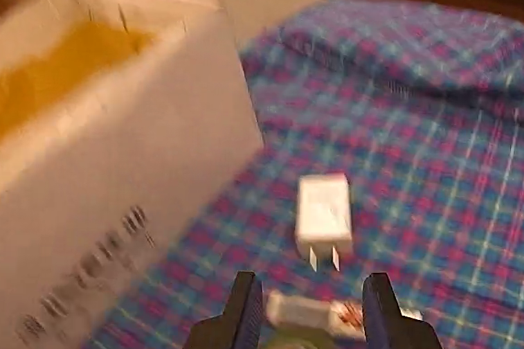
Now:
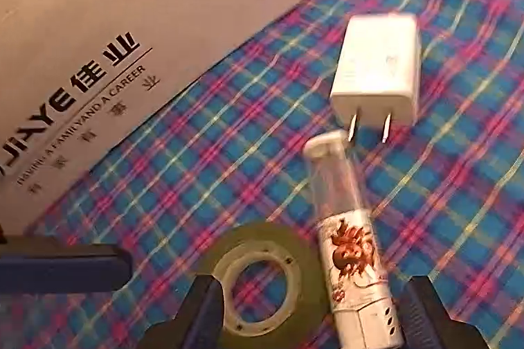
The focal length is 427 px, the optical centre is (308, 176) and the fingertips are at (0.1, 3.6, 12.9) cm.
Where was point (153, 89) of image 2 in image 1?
[151, 245]
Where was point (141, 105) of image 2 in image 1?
[143, 259]
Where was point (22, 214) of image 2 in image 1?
out of view
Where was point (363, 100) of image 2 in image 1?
[319, 241]
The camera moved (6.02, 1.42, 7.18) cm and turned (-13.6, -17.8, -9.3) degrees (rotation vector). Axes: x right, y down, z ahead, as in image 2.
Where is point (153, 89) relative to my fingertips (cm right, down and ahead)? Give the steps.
Same point in image 1: (151, 245)
Lens distortion: significant, but it mostly cancels in the depth
Without the rotation = (151, 245) rotated by (13.6, 17.8, 9.3) degrees = (290, 127)
Parallax in x = 290 - 153 = 137 px
Pixels from centre = 290 - 308 = -18 px
Depth = (focal length * move right - pixels from centre * move ahead) / parallax = (427 * 6.02 - (-18) * 7.18) / 137 = (2570.54 - (-129.24)) / 137 = 2699.78 / 137 = 19.7 cm
Right of the camera: about -7.6 cm
Down from the camera: about -4.3 cm
From the fingertips = (right, down, depth) - fingertips = (-7.6, -4.3, 19.7) - (0.1, 3.6, 12.9) = (-7.7, -7.9, 6.8) cm
Would closing now pinch that exact spot? no
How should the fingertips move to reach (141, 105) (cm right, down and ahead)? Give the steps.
Same point in image 1: (143, 259)
Lens distortion: significant, but it mostly cancels in the depth
Without the rotation = (143, 259) rotated by (13.6, 17.8, 9.3) degrees = (282, 139)
Parallax in x = 282 - 141 = 141 px
Pixels from centre = 282 - 308 = -26 px
Depth = (focal length * move right - pixels from centre * move ahead) / parallax = (427 * 6.02 - (-26) * 7.18) / 141 = (2570.54 - (-186.68)) / 141 = 2757.22 / 141 = 19.6 cm
Right of the camera: about -8.2 cm
Down from the camera: about -3.5 cm
From the fingertips = (right, down, depth) - fingertips = (-8.2, -3.5, 19.6) - (0.1, 3.6, 12.9) = (-8.3, -7.1, 6.7) cm
Would closing now pinch that exact spot? no
